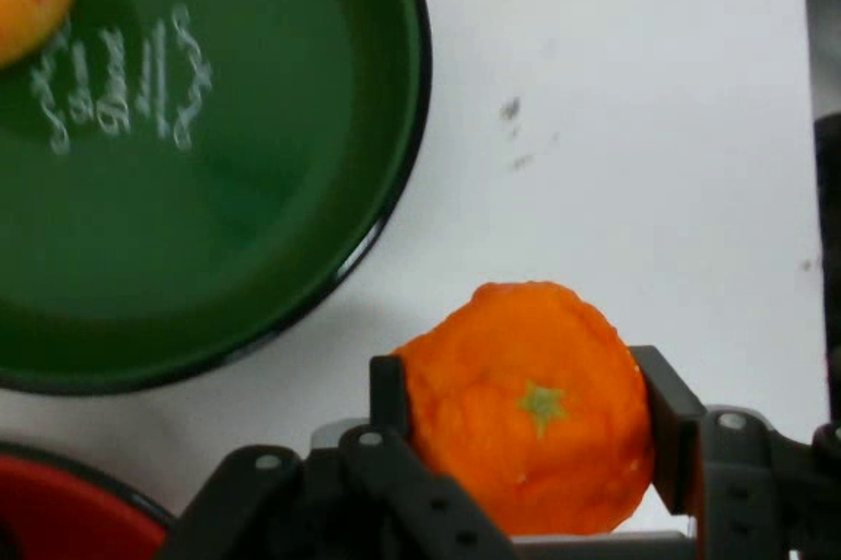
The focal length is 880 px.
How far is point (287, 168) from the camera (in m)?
0.293
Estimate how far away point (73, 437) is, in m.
0.289
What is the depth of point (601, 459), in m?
0.163
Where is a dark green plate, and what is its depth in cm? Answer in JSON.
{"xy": [133, 201], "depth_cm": 29.4}
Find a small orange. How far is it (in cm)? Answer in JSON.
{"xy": [527, 391], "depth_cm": 16.8}
